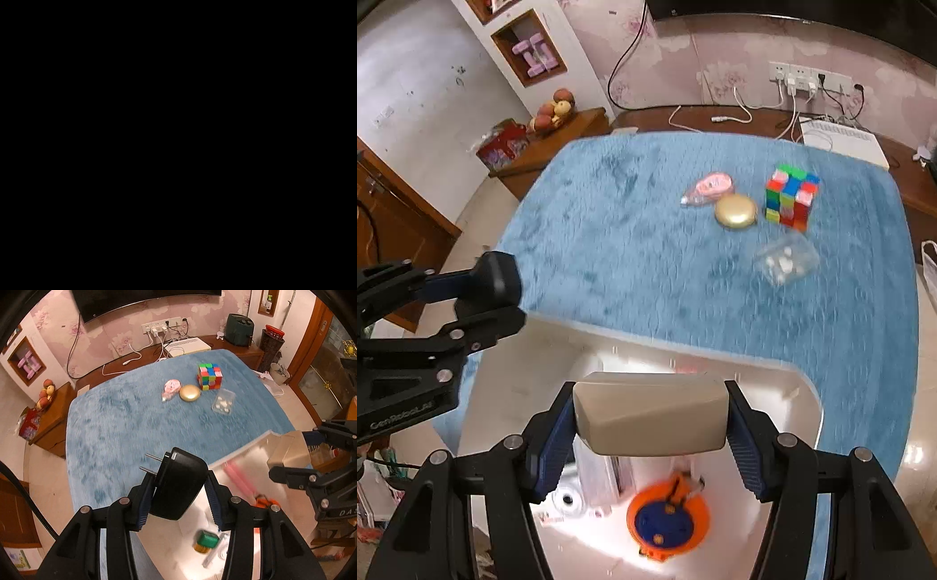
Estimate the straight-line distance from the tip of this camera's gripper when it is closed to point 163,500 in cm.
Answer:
3.7

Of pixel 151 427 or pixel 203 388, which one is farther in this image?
pixel 203 388

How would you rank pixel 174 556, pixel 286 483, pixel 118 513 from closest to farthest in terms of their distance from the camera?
pixel 118 513, pixel 286 483, pixel 174 556

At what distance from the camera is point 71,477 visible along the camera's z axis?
0.28 metres

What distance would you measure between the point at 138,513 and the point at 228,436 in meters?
0.28

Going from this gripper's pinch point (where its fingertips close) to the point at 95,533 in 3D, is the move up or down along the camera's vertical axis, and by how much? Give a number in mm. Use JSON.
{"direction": "down", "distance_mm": 20}

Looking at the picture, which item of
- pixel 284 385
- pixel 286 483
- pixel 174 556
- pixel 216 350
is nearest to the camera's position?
pixel 286 483

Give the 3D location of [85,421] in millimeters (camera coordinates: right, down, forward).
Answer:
(-284, -54, 345)

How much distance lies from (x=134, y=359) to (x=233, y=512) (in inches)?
44.94

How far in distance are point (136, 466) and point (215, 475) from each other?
0.560 ft

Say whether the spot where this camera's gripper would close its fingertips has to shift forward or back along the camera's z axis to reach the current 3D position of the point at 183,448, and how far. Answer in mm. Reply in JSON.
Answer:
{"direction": "forward", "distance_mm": 168}

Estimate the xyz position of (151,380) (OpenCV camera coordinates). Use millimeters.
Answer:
(-83, -176, 383)

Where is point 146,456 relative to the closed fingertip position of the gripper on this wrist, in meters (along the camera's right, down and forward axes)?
(-0.072, 0.003, 0.166)

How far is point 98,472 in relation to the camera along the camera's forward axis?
28.6cm

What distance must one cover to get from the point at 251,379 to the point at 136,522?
0.47 metres

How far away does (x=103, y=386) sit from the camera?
394 mm

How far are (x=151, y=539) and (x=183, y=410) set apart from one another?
0.29 meters

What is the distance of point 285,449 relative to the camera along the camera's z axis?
4.31 inches

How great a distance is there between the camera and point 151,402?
352 mm

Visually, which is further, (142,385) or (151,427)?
(142,385)

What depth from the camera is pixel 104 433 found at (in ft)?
1.07

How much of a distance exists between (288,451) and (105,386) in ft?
1.63

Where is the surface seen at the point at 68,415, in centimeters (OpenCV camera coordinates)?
(-39.1, -8.4, 36.3)

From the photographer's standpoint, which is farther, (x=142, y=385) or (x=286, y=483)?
(x=142, y=385)

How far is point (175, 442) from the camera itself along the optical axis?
1.003ft

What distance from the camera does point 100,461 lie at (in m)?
0.30

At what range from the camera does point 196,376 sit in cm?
38.0
